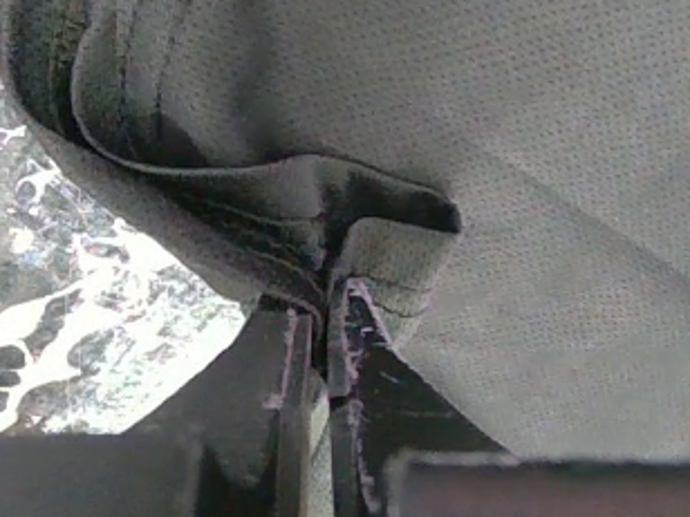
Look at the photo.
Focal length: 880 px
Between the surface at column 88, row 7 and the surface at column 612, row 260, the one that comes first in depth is the surface at column 88, row 7.
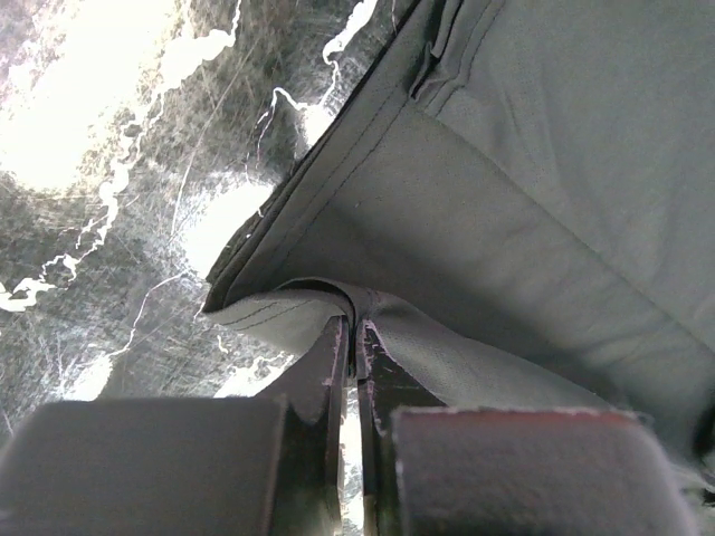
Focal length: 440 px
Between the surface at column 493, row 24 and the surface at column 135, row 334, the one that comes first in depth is the surface at column 493, row 24.
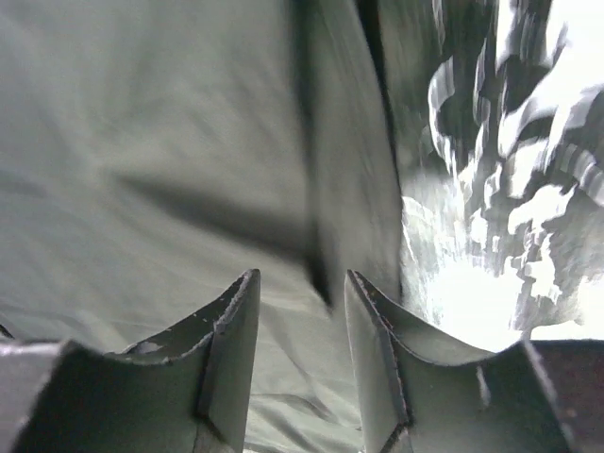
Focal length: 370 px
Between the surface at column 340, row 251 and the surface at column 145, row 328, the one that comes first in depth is the surface at column 340, row 251.
